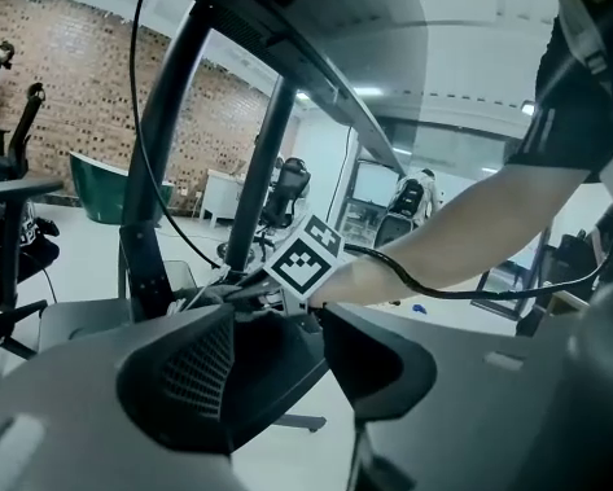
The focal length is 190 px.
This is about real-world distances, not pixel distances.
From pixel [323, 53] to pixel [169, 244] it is 2.1 metres.
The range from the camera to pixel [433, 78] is 2.0 metres.
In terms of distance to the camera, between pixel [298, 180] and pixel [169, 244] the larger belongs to pixel [298, 180].
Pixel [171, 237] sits 1.9 metres from the camera.
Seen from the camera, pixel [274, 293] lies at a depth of 0.3 metres.
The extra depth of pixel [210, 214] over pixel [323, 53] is 2.8 metres.
